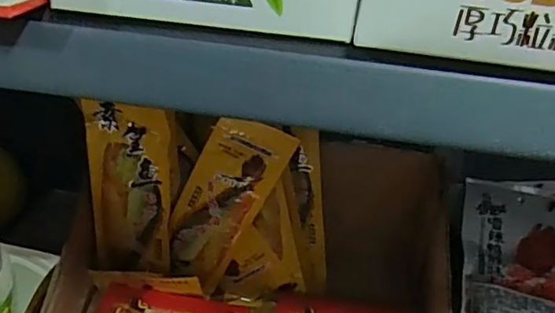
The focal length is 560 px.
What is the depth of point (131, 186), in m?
0.508
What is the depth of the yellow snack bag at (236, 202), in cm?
52.9
